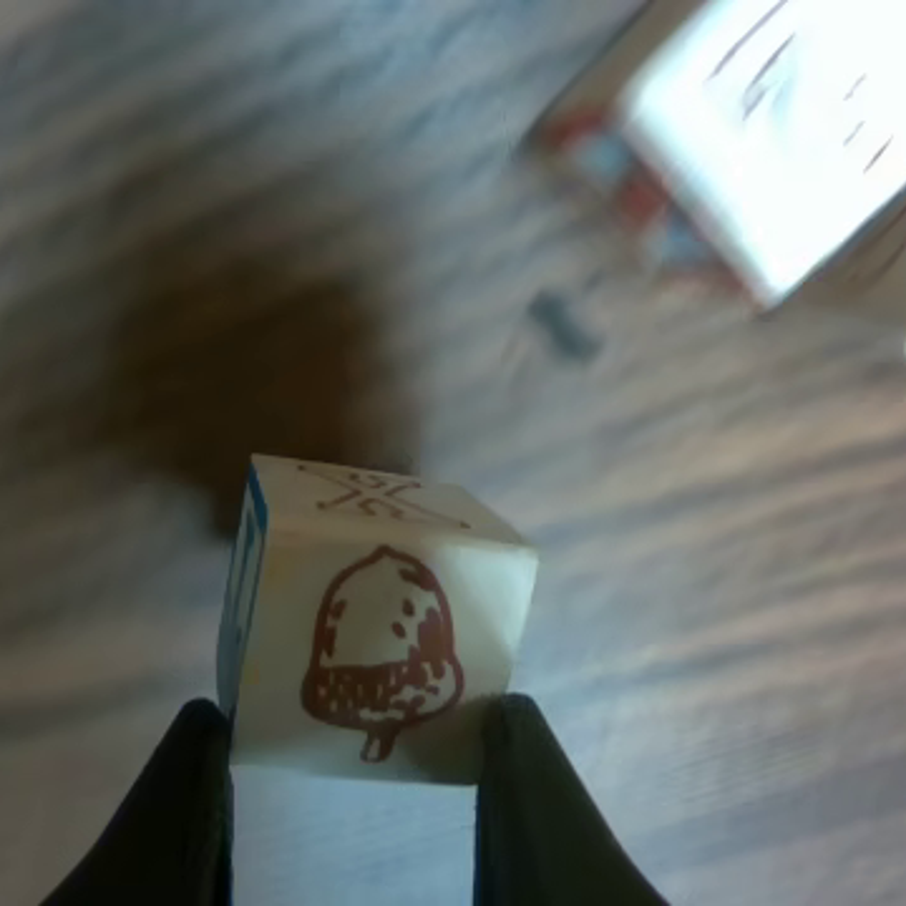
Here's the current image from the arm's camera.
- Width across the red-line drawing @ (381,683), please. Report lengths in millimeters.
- Approximately 19 mm.
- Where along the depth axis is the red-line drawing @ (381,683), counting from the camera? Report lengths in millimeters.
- Approximately 88 mm.
